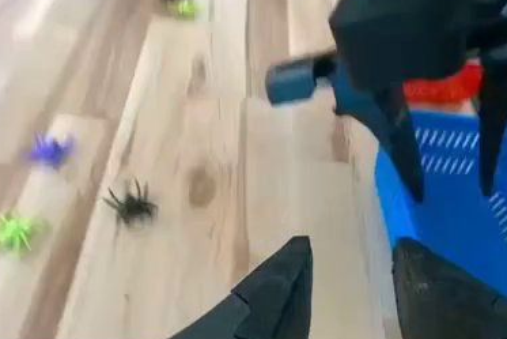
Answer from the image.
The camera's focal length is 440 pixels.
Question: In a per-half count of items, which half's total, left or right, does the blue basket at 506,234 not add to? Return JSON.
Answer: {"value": "left"}

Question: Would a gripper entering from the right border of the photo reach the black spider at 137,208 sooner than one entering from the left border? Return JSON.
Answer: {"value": "no"}

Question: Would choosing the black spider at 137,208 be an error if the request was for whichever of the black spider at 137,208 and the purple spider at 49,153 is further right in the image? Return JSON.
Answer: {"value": "no"}

